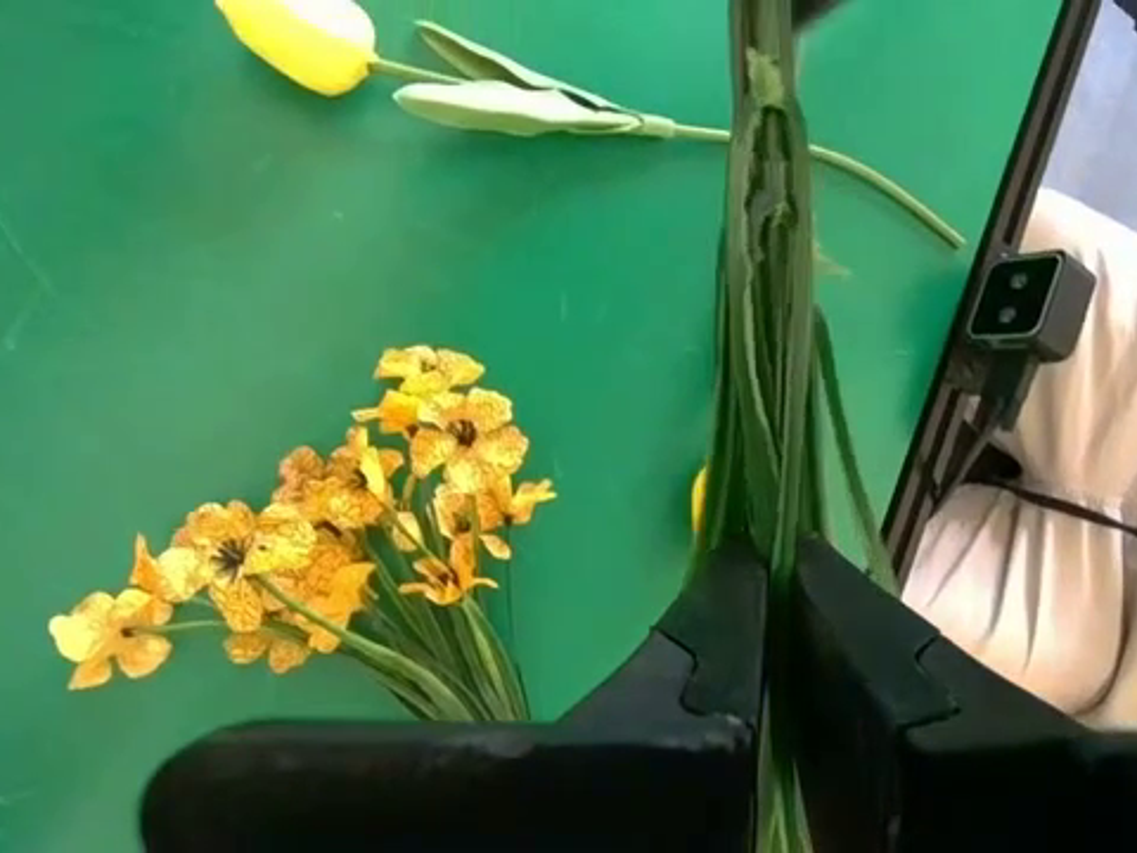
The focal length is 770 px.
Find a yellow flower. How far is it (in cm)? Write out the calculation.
Pixel: (103, 631)
Edges: (104, 593), (121, 670)
Apparent span = √((121 - 104)² + (670 - 593)²) = 79 px
Actual span ≈ 2.6 cm
Distance = focal length × actual span / apparent span = 770 × 2.6 / 79 = 25.3 cm
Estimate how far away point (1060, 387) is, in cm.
70.2
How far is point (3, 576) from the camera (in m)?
0.252
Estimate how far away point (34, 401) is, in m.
0.253
